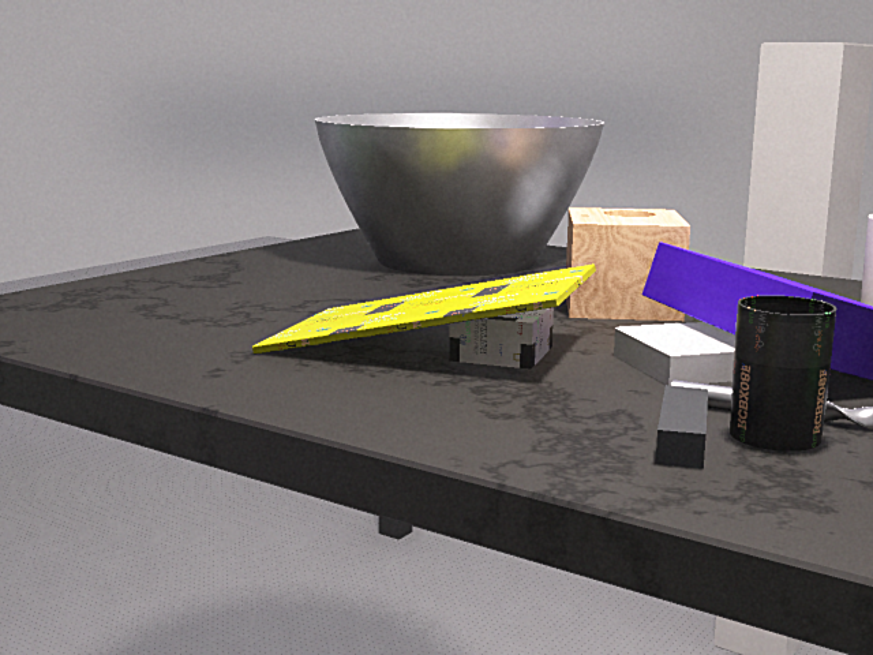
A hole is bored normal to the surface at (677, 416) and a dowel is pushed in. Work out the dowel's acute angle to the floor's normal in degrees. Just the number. 0
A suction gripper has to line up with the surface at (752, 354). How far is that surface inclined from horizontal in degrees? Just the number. 90
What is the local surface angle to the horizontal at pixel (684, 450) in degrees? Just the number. 90
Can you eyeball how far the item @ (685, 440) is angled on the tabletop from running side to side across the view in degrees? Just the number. 76
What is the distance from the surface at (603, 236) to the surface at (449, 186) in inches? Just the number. 5.9
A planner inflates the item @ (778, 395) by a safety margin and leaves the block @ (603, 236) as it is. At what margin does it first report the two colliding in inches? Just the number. 8.5
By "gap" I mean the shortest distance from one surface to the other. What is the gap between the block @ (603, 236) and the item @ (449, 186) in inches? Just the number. 1.9
